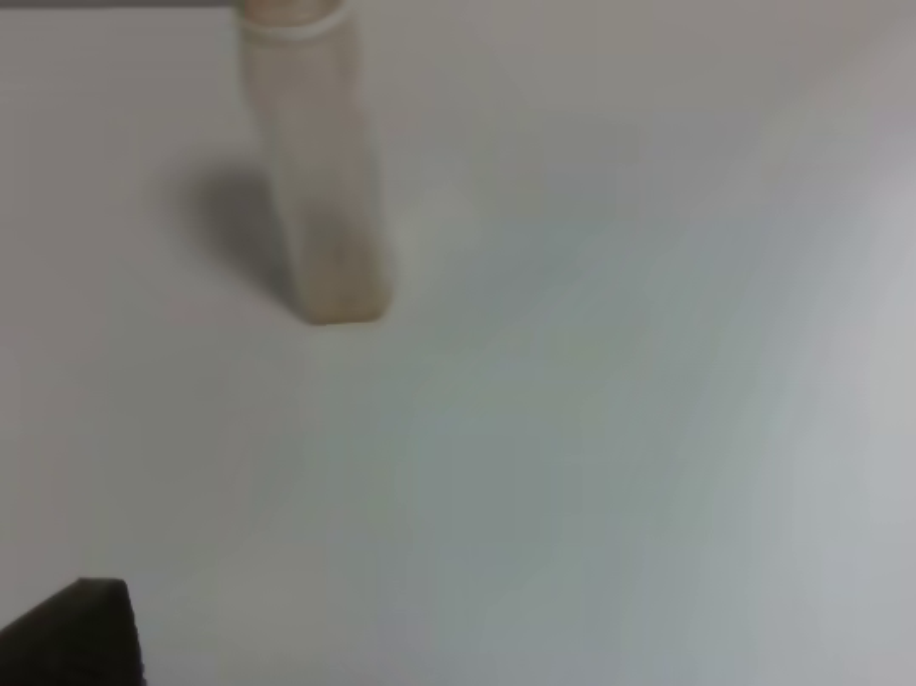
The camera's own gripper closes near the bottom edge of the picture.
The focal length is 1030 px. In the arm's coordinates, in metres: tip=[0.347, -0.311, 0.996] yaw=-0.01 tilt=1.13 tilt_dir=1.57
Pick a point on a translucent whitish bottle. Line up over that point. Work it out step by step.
Translucent whitish bottle: at (299, 46)
Going straight down, the gripper lands: below the picture
Error right in the picture ≈ -0.083 m
Error up in the picture ≈ 0.284 m
Picture right, in the arm's axes = (cos(yaw), sin(yaw)) = (cos(-0.01), sin(-0.01)) = (1.000, -0.010)
Picture up, in the arm's axes = (-sin(yaw), cos(yaw)) = (0.010, 1.000)
Move = error right × picture right + error up × picture up = -0.083 × (1.000, -0.010) + 0.284 × (0.010, 1.000) = (-0.080, 0.285) m
Target = tip + move = (0.347, -0.311) + (-0.080, 0.285) = (0.267, -0.026) m
Length of the move = √((-0.080)² + 0.285²) = 0.296 m
Lined up before moving (within 0.02 m)? 0.296 ≥ 0.02, so no
